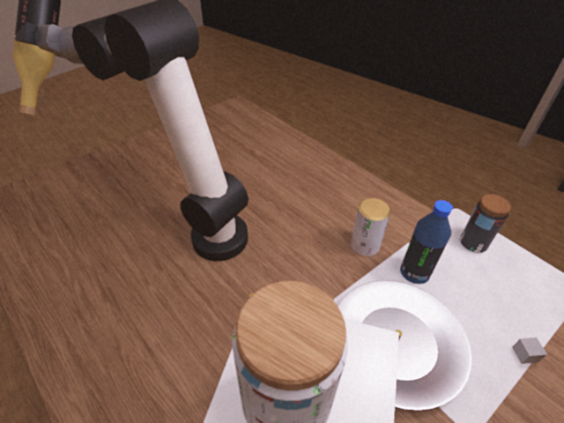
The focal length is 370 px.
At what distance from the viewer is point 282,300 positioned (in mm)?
281

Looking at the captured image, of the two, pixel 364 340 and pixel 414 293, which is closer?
pixel 364 340

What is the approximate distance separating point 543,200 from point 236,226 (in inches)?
82.38

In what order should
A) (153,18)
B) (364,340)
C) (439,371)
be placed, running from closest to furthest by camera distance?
(364,340)
(153,18)
(439,371)

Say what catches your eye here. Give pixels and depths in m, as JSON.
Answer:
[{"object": "bottle", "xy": [31, 55], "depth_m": 0.798}, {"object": "plate", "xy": [421, 344], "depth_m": 0.684}, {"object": "cube", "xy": [529, 350], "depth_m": 0.649}]

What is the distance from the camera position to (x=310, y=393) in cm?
25.1

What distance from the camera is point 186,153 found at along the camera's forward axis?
674mm

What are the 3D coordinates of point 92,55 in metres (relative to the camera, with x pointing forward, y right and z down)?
(0.672, -0.342, -0.281)

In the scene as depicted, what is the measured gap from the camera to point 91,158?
1.084 meters

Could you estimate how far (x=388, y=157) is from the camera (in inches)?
96.54

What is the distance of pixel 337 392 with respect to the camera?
1.219ft

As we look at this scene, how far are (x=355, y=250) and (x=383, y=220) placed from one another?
113 millimetres

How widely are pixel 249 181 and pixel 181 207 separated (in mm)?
292

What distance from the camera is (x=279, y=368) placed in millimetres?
244

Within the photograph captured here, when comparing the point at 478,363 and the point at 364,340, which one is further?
the point at 478,363

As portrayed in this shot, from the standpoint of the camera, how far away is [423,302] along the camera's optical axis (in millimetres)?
736

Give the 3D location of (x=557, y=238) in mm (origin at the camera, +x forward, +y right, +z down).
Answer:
(1956, 1442, 141)

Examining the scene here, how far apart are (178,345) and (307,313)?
0.487m
